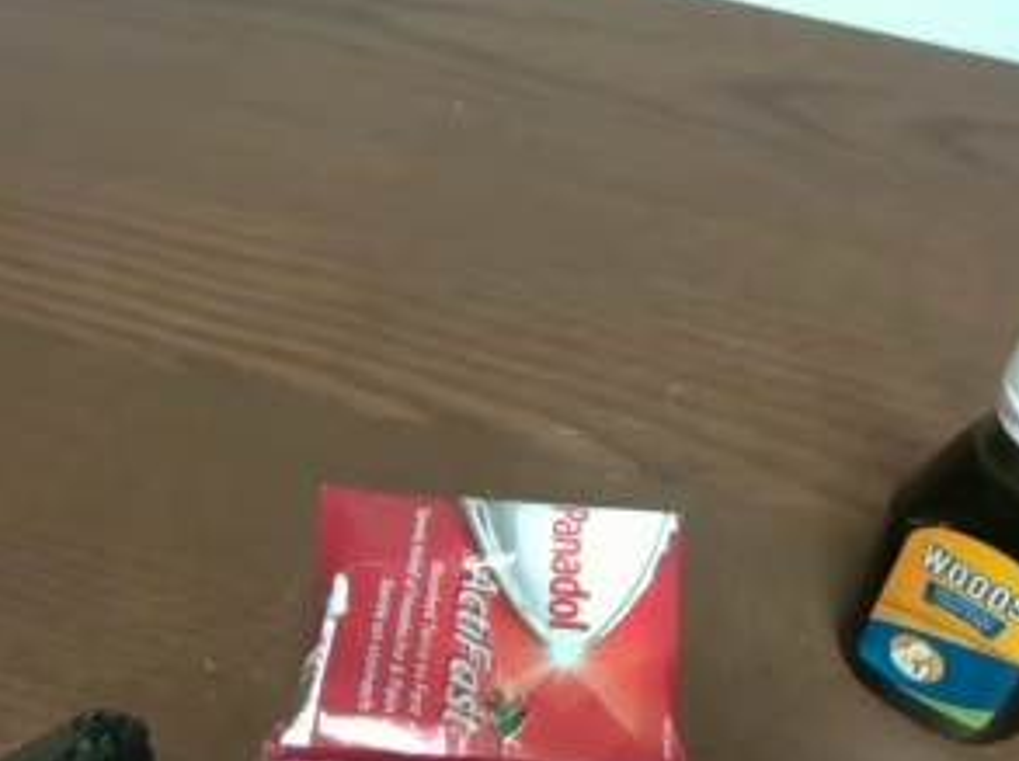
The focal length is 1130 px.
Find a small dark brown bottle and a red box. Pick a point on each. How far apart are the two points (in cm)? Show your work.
Small dark brown bottle: pixel (982, 609), depth ≈ 24.8 cm
Red box: pixel (488, 693), depth ≈ 23.3 cm
Difference across the image ≈ 10.7 cm
Depth difference = 24.8 − 23.3 = 1.5 cm
Straight-line distance = √(difference across the image² + depth difference²) = √(10.7² + 1.5²) = 10.8 cm
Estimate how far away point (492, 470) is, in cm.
32.3
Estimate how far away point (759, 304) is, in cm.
40.1
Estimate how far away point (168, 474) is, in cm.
30.5
